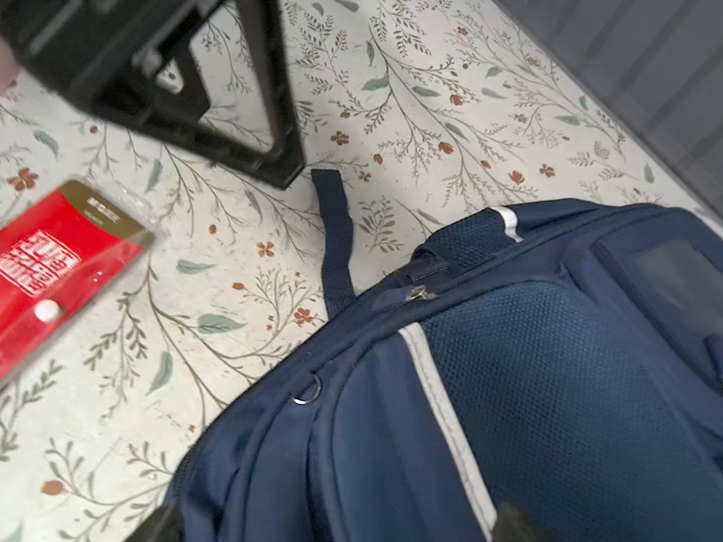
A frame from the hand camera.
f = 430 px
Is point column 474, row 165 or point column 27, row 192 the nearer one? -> It's point column 27, row 192.
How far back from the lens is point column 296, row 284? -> The depth is 0.311 meters.
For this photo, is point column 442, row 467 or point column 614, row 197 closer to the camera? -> Should be point column 442, row 467.
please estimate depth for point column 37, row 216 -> 0.281 meters or so.
